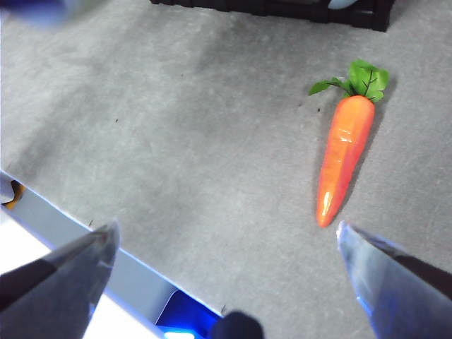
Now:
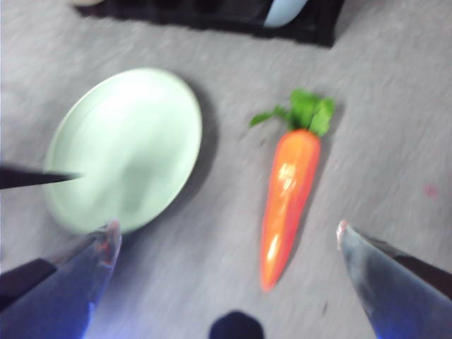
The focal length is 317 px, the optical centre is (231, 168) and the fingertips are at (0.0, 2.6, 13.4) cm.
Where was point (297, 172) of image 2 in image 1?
[353, 130]
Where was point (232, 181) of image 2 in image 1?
[289, 142]
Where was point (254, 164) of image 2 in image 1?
[310, 128]
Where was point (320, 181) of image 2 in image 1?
[373, 141]
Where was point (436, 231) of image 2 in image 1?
out of view
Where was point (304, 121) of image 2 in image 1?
[360, 87]
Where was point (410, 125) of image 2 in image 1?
out of view
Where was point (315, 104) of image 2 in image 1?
[372, 73]
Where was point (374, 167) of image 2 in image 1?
[423, 132]
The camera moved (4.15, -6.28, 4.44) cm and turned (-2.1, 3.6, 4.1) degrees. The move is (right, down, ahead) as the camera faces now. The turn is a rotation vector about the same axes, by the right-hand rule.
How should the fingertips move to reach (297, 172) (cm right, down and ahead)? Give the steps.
Match in image 1: (353, 130)
Lens distortion: small
With the camera's turn undone = (353, 130) rotated by (2.1, -3.6, -4.1) degrees = (328, 111)
Parallax in y = 111 - 172 = -61 px
Pixels from centre = 111 - 168 = -57 px
Depth = (focal length * move down - pixels from centre * move ahead) / parallax = (317 * (-6.28) - (-57) * 4.44) / (-61) = (-1990.76 - (-253.08)) / (-61) = -1737.68 / (-61) = 28.5 cm
Right of the camera = (x - centre x) * depth / focal length = (297 - 231) * 28.5 / 317 = 5.9 cm
Down from the camera = (y - centre y) * depth / focal length = (172 - 168) * 28.5 / 317 = 0.4 cm
Offset = (right, down, depth) - fingertips = (5.9, 0.4, 28.5) - (0.0, 2.6, 13.4) = (5.9, -2.2, 15.1) cm
If I closed now, would that point be between the fingertips? no
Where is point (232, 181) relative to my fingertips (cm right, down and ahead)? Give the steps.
Match in image 1: (289, 142)
Lens distortion: small
With the camera's turn undone = (289, 142) rotated by (2.1, -3.6, -4.1) degrees = (266, 127)
Parallax in y = 127 - 181 = -54 px
Pixels from centre = 127 - 168 = -41 px
Depth = (focal length * move down - pixels from centre * move ahead) / parallax = (317 * (-6.28) - (-41) * 4.44) / (-54) = (-1990.76 - (-182.04)) / (-54) = -1808.72 / (-54) = 33.5 cm
Right of the camera = (x - centre x) * depth / focal length = (232 - 231) * 33.5 / 317 = 0.1 cm
Down from the camera = (y - centre y) * depth / focal length = (181 - 168) * 33.5 / 317 = 1.4 cm
Offset = (right, down, depth) - fingertips = (0.1, 1.4, 33.5) - (0.0, 2.6, 13.4) = (0.1, -1.2, 20.1) cm
If I closed now, would that point be between the fingertips? no
